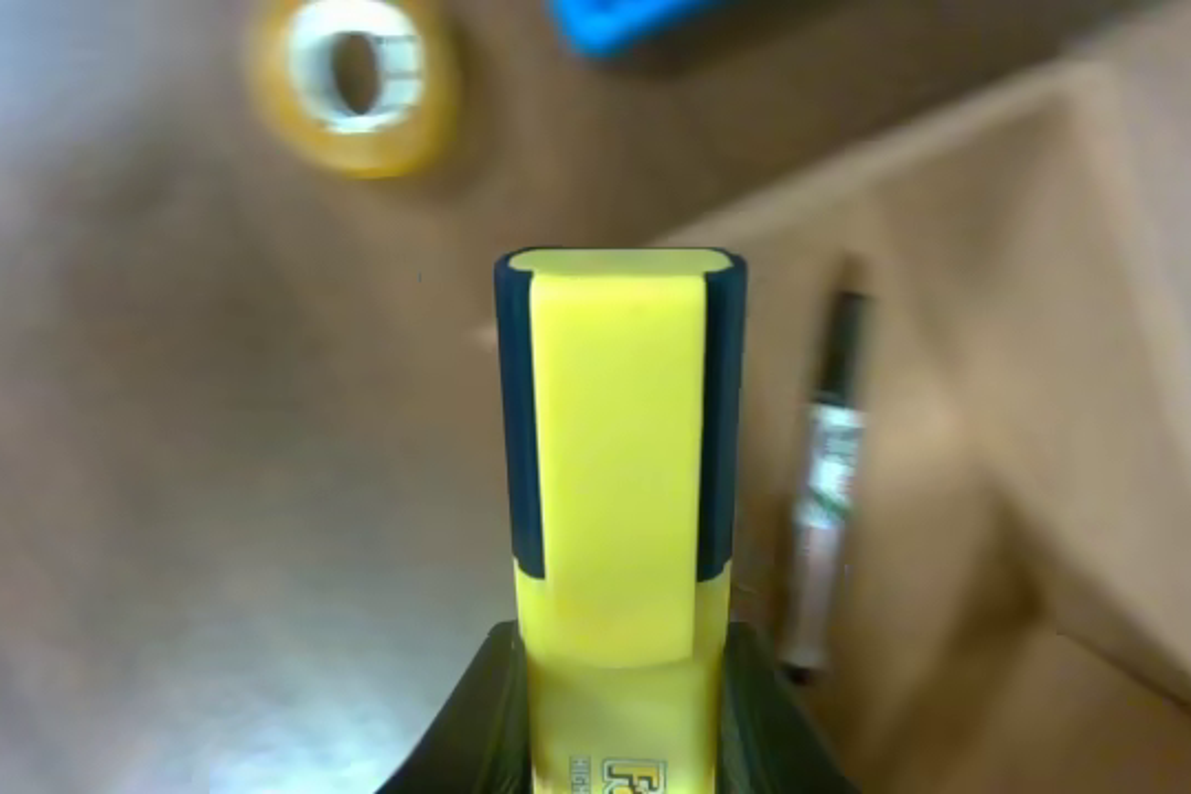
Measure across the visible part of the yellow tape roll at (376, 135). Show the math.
Physical size ~ 6.3 cm
Edge pixels: (252, 89), (457, 89)
Size in the image = 457 - 252 = 205 px
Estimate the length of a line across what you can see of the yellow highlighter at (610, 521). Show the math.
Physical size ~ 2.3 cm
Edge pixels: (512, 521), (731, 521)
Size in the image = 731 - 512 = 219 px
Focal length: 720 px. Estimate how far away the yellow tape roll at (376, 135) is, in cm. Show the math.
Depth = focal length * physical size / size in the image = 720 * 6.3 / 205 = 22.1 cm
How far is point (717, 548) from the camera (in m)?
0.077
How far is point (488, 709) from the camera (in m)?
0.068
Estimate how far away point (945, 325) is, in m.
0.254
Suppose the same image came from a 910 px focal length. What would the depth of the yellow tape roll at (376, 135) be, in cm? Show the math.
Depth = focal length * physical size / size in the image = 910 * 6.3 / 205 = 28.0 cm
